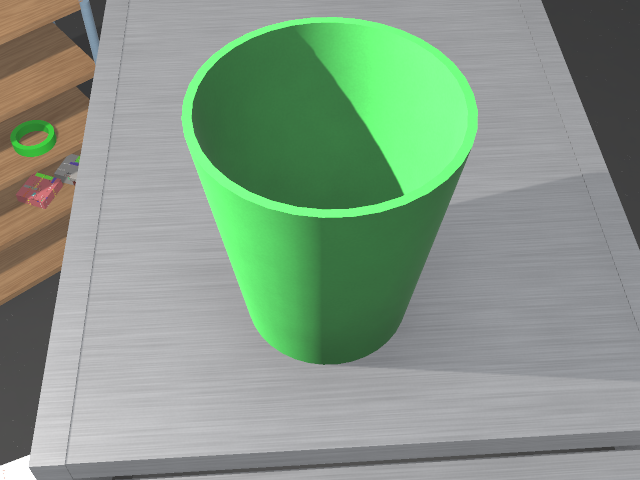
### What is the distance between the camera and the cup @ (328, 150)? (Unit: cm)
Close to 31.4cm.

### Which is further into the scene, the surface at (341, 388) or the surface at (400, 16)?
Probably the surface at (400, 16).

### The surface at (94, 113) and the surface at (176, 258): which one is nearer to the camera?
I'd say the surface at (176, 258).

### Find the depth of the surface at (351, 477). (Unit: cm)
Approximately 29.6cm.

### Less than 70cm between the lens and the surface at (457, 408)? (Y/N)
Y.

